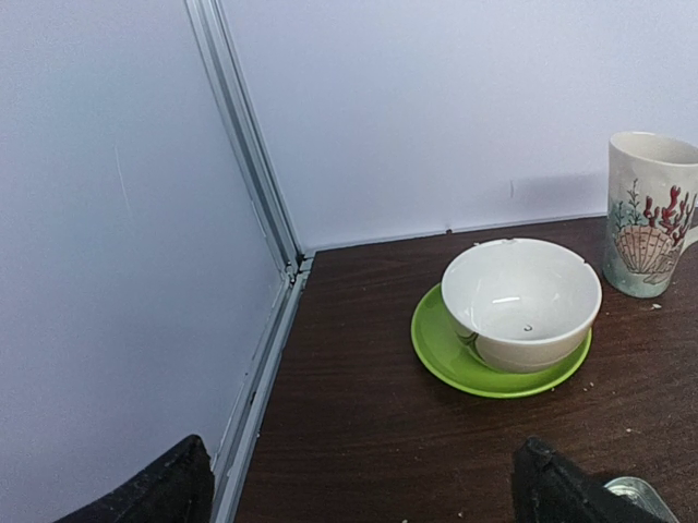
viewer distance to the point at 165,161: 28.5 centimeters
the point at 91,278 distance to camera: 19.7 centimeters
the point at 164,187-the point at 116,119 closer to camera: the point at 116,119
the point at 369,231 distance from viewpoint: 50.0 centimeters
